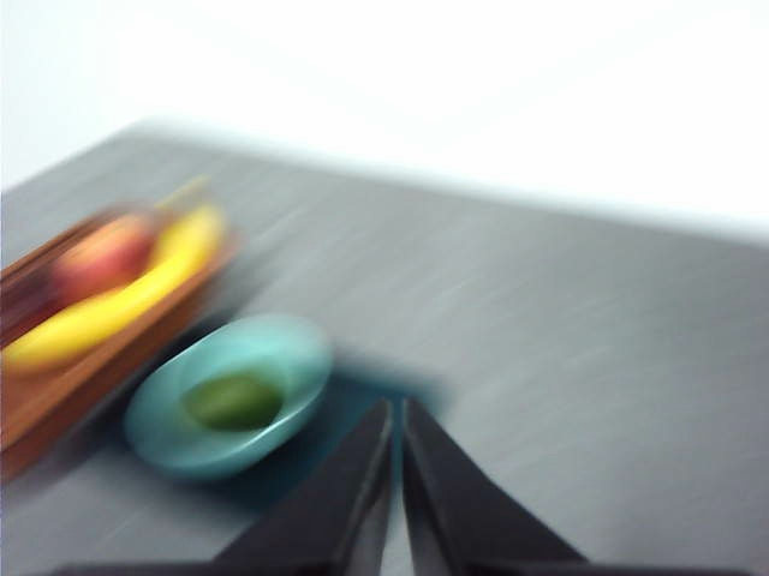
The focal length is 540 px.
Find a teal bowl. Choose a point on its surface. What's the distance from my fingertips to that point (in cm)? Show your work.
Where the fingertips would meet: at (398, 416), depth ≈ 12.3 cm
Teal bowl: at (284, 348), depth ≈ 46.3 cm
Forward = object depth − fingertip depth = 46.3 − 12.3 = 34.0 cm
Right of the fingertips ≈ -9.5 cm
Down from the fingertips ≈ 2.4 cm
Distance = √(forward² + right² + down²) = √(34.0² + (-9.5)² + 2.4²) = 35.4 cm
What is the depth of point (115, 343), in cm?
45.4
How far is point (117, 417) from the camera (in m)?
0.47
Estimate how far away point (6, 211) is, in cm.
74.7
